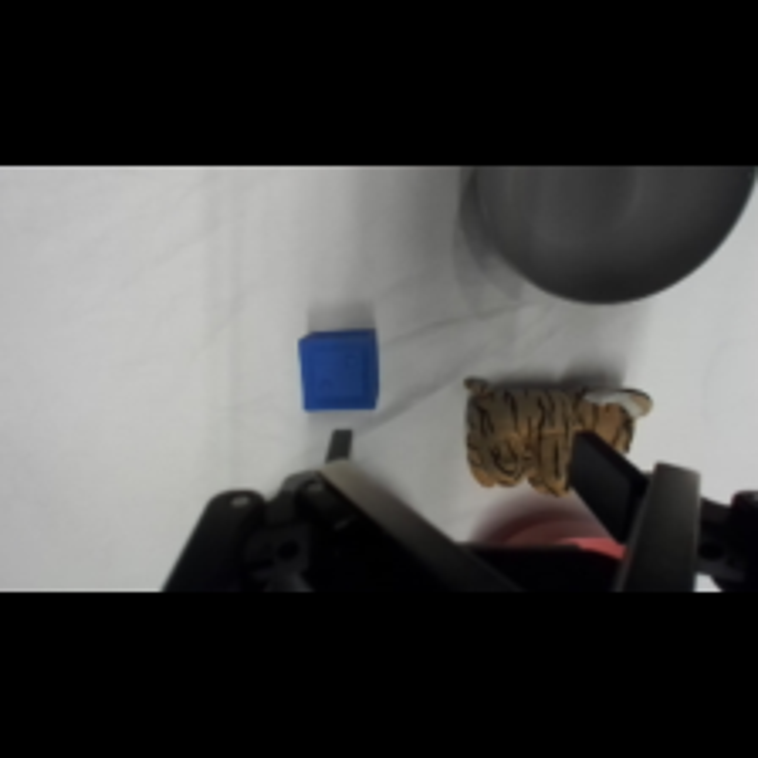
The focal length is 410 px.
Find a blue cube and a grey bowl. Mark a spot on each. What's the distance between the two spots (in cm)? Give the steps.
Blue cube: at (340, 370), depth ≈ 30.7 cm
Grey bowl: at (576, 231), depth ≈ 32.1 cm
Offset across the image ≈ 21.5 cm
Depth offset = 32.1 − 30.7 = 1.4 cm
Distance = √(offset across the image² + depth offset²) = √(21.5² + 1.4²) = 21.5 cm
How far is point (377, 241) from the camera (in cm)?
33.0
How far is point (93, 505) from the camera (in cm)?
39.3
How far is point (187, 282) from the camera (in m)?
0.341
